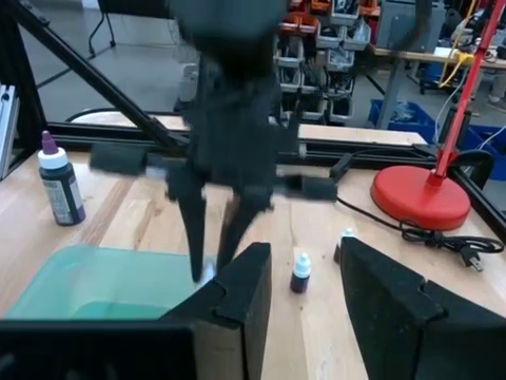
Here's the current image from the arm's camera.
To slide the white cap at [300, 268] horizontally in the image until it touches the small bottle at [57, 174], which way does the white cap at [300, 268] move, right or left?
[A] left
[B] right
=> [A]
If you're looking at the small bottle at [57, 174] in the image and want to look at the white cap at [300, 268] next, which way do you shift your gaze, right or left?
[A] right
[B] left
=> [A]
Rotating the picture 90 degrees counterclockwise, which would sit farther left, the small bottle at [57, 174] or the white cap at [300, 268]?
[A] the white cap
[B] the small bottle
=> [B]
